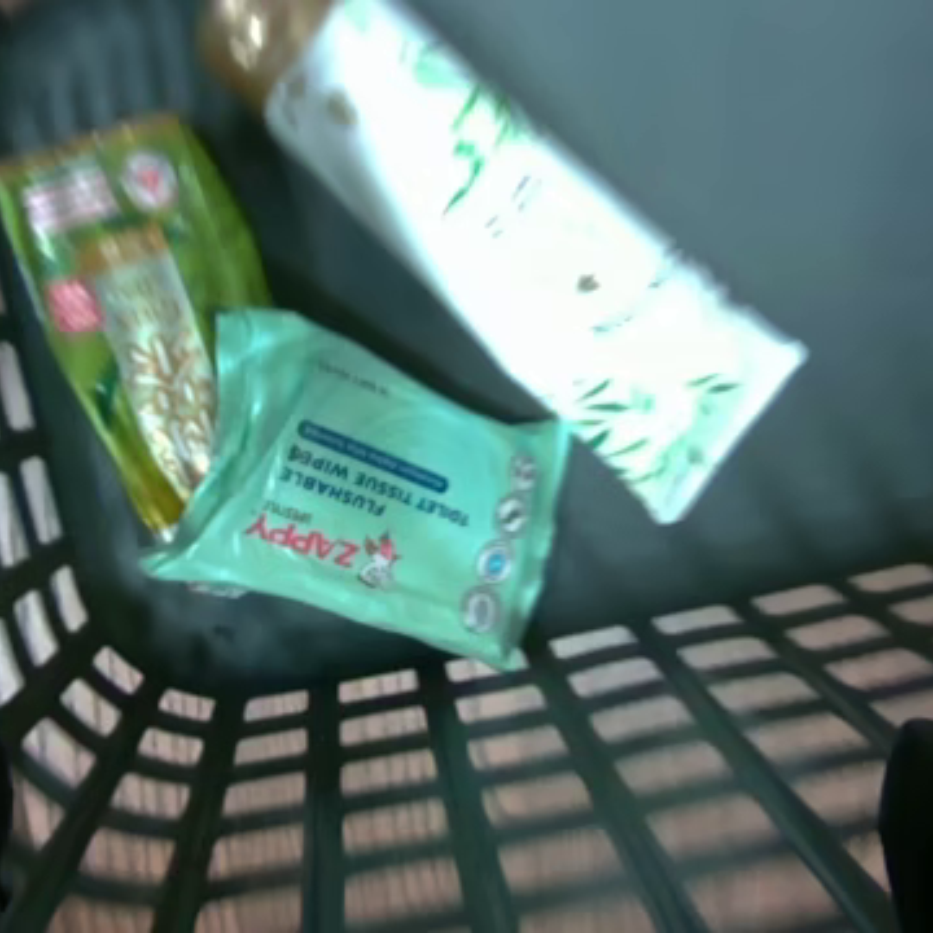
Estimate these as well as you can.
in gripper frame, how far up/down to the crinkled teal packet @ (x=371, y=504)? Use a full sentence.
In gripper coordinates, the vertical correction needed to align with the crinkled teal packet @ (x=371, y=504) is 1.8 inches down.

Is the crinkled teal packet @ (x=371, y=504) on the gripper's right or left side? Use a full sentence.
Relative to the end effector, the crinkled teal packet @ (x=371, y=504) falls on the left.

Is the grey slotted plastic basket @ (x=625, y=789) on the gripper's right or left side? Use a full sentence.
Relative to the end effector, the grey slotted plastic basket @ (x=625, y=789) falls on the right.

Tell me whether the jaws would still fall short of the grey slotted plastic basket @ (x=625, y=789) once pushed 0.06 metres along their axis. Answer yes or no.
yes

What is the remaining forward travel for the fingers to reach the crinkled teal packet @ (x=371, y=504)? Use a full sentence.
The axial distance from the jaws to the crinkled teal packet @ (x=371, y=504) is 5.8 inches.

